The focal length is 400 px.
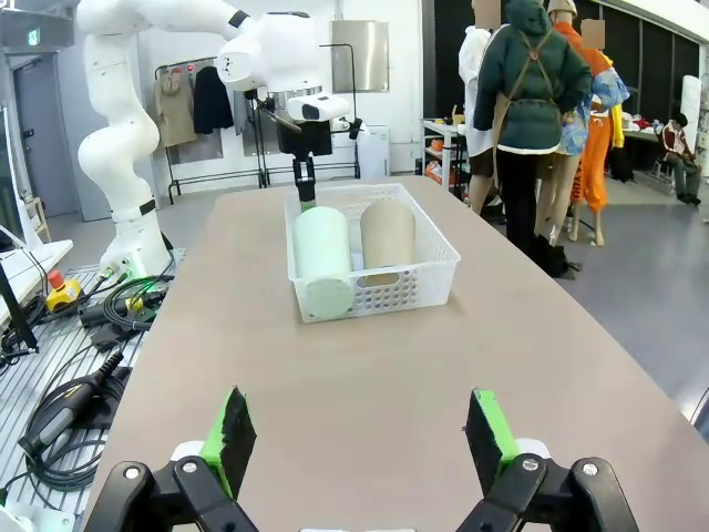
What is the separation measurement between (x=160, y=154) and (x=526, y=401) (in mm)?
4083

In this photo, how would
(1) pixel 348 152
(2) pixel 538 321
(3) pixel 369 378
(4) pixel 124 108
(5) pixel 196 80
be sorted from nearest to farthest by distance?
1. (3) pixel 369 378
2. (2) pixel 538 321
3. (4) pixel 124 108
4. (5) pixel 196 80
5. (1) pixel 348 152

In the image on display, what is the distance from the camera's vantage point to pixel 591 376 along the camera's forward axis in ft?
1.272

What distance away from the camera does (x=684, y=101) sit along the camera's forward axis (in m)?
3.762

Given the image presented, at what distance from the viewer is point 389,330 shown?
48.4 cm

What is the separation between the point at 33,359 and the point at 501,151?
202.1 cm

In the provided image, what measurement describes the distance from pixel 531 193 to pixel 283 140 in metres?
1.707

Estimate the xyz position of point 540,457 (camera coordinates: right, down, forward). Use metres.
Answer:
(0.047, 0.045, 0.090)

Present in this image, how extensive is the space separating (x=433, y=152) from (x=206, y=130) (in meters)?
2.155

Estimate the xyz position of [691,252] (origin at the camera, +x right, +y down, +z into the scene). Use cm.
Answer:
(274.5, -23.8, 248.4)

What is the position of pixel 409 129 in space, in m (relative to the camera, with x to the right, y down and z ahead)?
(0.548, -1.599, 4.022)

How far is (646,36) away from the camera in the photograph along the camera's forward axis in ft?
11.324

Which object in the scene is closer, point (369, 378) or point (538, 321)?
point (369, 378)

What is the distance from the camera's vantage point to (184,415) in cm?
36.8

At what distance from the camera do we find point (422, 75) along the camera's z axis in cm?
375.1

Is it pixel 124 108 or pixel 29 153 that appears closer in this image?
pixel 124 108

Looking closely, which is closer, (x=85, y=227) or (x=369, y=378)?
(x=369, y=378)

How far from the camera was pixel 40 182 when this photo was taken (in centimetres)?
357.8

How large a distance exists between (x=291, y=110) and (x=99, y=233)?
11.669 feet

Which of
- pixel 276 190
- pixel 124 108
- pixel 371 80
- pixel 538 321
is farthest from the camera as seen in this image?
pixel 371 80

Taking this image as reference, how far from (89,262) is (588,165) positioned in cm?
376.3

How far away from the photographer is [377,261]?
520mm

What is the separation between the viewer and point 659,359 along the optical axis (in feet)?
5.006
